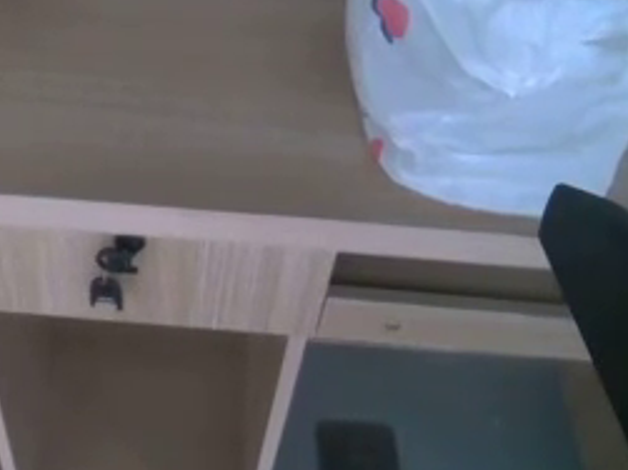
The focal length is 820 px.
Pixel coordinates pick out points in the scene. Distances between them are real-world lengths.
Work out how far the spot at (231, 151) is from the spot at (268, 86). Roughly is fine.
Approximately 3 in
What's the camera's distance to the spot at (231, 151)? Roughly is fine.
Approximately 23 in
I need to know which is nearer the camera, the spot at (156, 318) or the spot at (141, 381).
The spot at (156, 318)
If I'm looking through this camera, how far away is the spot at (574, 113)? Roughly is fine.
Approximately 20 in
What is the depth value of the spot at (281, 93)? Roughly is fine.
Approximately 25 in
